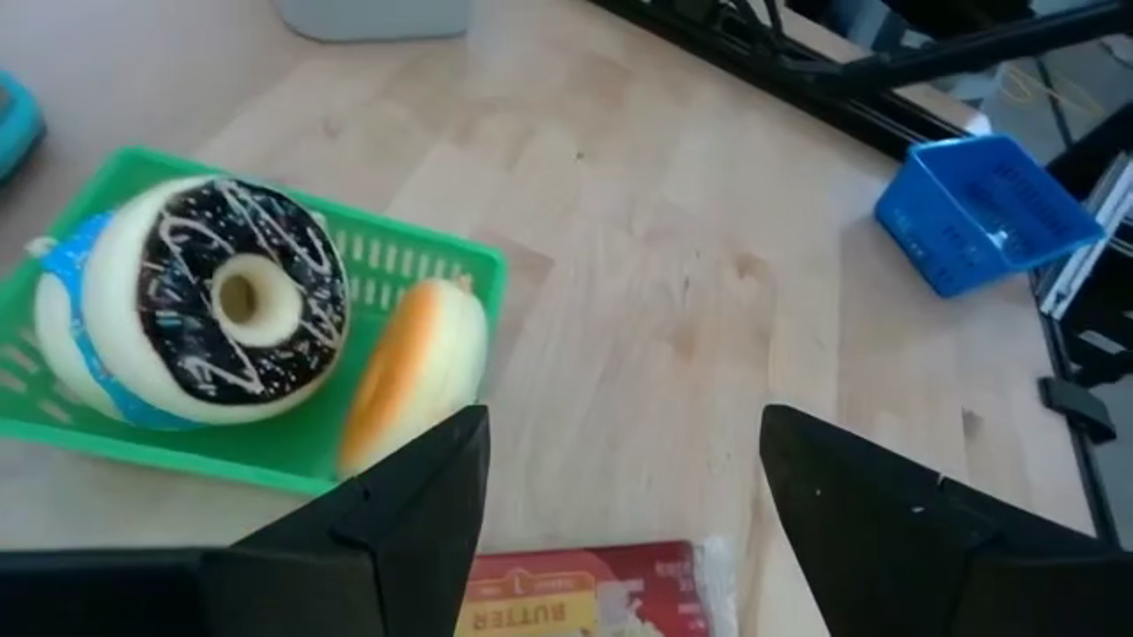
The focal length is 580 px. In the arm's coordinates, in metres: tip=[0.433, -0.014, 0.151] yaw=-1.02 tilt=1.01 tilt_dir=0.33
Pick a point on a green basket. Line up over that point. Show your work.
Green basket: pixel (425, 266)
Where the gripper would land: (468, 584)
Offset right in the image ≈ -0.040 m
Offset up in the image ≈ 0.115 m
Image right, in the arm's axes = (cos(yaw), sin(yaw)) = (cos(-1.02), sin(-1.02)) = (0.523, -0.852)
Image up, in the arm's axes = (-sin(yaw), cos(yaw)) = (0.852, 0.523)
Move = offset right * image right + offset up * image up = -0.040 * (0.523, -0.852) + 0.115 * (0.852, 0.523) = (0.077, 0.094) m
Goal = tip + move = (0.433, -0.014) + (0.077, 0.094) = (0.510, 0.080) m
Length of the move = sqrt(0.077^2 + 0.094^2) = 0.122 m
Lined up already (within 0.02 m)? 0.122 >= 0.02, so no
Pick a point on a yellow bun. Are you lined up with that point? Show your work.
Yellow bun: pixel (420, 361)
Where the gripper would land: (468, 584)
Offset right in the image ≈ -0.036 m
Offset up in the image ≈ 0.048 m
Image right, in the arm's axes = (cos(yaw), sin(yaw)) = (cos(-1.02), sin(-1.02)) = (0.523, -0.852)
Image up, in the arm's axes = (-sin(yaw), cos(yaw)) = (0.852, 0.523)
Move = offset right * image right + offset up * image up = -0.036 * (0.523, -0.852) + 0.048 * (0.852, 0.523) = (0.022, 0.056) m
Goal = tip + move = (0.433, -0.014) + (0.022, 0.056) = (0.455, 0.042) m
Length of the move = sqrt(0.022^2 + 0.056^2) = 0.060 m
Lined up (within 0.02 m)? 0.060 >= 0.02, so no
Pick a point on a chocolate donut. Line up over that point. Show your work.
Chocolate donut: pixel (234, 303)
Where the gripper would land: (468, 584)
Offset right in the image ≈ -0.097 m
Offset up in the image ≈ 0.065 m
Image right, in the arm's axes = (cos(yaw), sin(yaw)) = (cos(-1.02), sin(-1.02)) = (0.523, -0.852)
Image up, in the arm's axes = (-sin(yaw), cos(yaw)) = (0.852, 0.523)
Move = offset right * image right + offset up * image up = -0.097 * (0.523, -0.852) + 0.065 * (0.852, 0.523) = (0.005, 0.117) m
Goal = tip + move = (0.433, -0.014) + (0.005, 0.117) = (0.438, 0.103) m
Length of the move = sqrt(0.005^2 + 0.117^2) = 0.117 m
Lined up already (within 0.02 m)? 0.117 >= 0.02, so no
